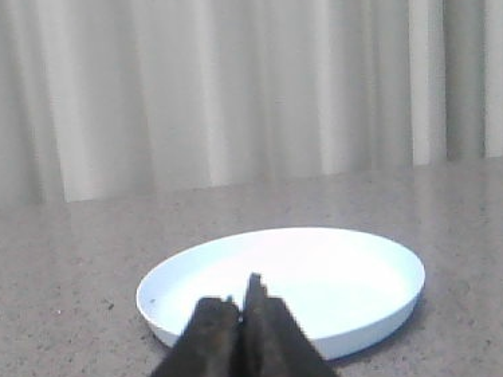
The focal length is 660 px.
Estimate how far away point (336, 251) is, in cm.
49.7
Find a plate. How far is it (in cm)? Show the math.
Pixel: (352, 286)
Edge pixels: (142, 277), (418, 300)
Size in pixels = √((418 - 142)² + (300 - 277)²) = 277 px
Physical size ≈ 18.5 cm
Depth = focal length · physical size / size in pixels = 660 · 18.5 / 277 = 44.1 cm
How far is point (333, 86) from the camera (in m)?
0.75
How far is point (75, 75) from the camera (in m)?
0.73
